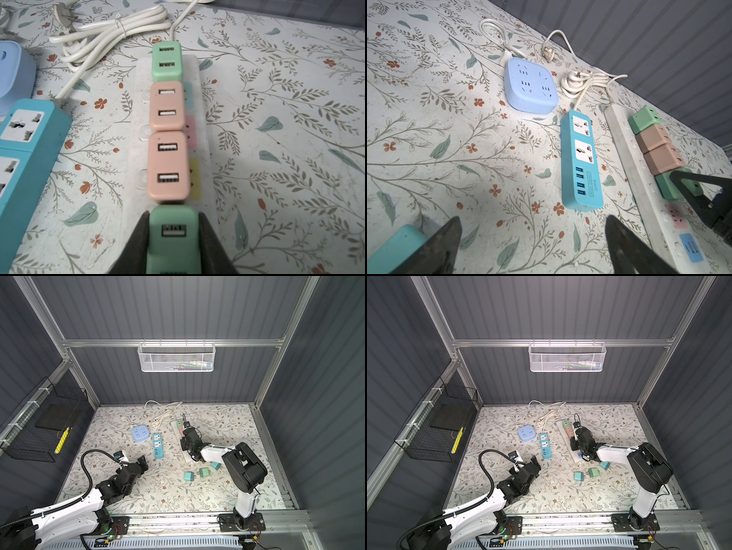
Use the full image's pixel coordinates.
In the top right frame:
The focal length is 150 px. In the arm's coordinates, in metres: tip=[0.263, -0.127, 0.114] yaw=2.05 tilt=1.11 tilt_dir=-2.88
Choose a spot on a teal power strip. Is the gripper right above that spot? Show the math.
Teal power strip: pixel (581, 165)
Where the gripper would land: (496, 236)
Gap right in the image ≈ 0.113 m
Gap up in the image ≈ 0.087 m
Image right, in the arm's axes = (cos(yaw), sin(yaw)) = (cos(2.05), sin(2.05)) = (-0.461, 0.887)
Image up, in the arm's axes = (-sin(yaw), cos(yaw)) = (-0.887, -0.461)
Move = gap right · image right + gap up · image up = 0.113 · (-0.461, 0.887) + 0.087 · (-0.887, -0.461) = (-0.129, 0.060) m
New position = tip + move = (0.263, -0.127) + (-0.129, 0.060) = (0.134, -0.067) m
Distance to move = √((-0.129)² + 0.060²) = 0.142 m
Lined up (within 0.02 m)? 0.142 ≥ 0.02, so no
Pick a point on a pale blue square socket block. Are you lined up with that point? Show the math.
Pale blue square socket block: pixel (530, 88)
Where the gripper would land: (496, 236)
Gap right in the image ≈ 0.026 m
Gap up in the image ≈ 0.205 m
Image right, in the arm's axes = (cos(yaw), sin(yaw)) = (cos(2.05), sin(2.05)) = (-0.461, 0.887)
Image up, in the arm's axes = (-sin(yaw), cos(yaw)) = (-0.887, -0.461)
Move = gap right · image right + gap up · image up = 0.026 · (-0.461, 0.887) + 0.205 · (-0.887, -0.461) = (-0.194, -0.071) m
New position = tip + move = (0.263, -0.127) + (-0.194, -0.071) = (0.069, -0.198) m
Distance to move = √((-0.194)² + (-0.071)²) = 0.207 m
Lined up (within 0.02 m)? 0.207 ≥ 0.02, so no
